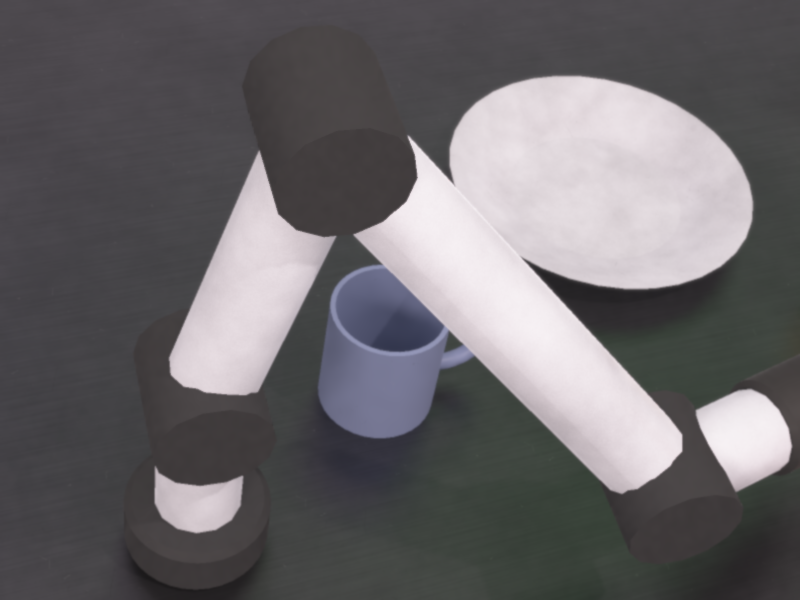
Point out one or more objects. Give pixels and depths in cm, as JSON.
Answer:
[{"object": "mug", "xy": [374, 376], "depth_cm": 84.6}]

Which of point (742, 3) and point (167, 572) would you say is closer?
point (167, 572)

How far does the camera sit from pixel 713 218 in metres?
1.048

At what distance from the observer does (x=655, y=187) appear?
1.076 m

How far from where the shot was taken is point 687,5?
1.249 m

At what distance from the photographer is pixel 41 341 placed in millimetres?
905

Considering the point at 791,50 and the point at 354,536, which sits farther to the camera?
the point at 791,50

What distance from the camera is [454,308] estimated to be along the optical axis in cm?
65.5

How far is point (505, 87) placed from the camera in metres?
1.099

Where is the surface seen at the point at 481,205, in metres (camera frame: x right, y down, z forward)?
(0.058, -0.067, 1.016)

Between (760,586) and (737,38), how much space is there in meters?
0.546

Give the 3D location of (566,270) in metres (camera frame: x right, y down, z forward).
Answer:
(0.113, -0.020, 0.979)

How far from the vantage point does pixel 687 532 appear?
0.741 m

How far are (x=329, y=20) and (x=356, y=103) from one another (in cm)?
59.7

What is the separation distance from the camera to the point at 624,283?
0.976 m

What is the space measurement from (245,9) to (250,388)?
0.536 m

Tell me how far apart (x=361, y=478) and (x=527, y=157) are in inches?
12.76

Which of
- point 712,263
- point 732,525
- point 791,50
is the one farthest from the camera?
point 791,50
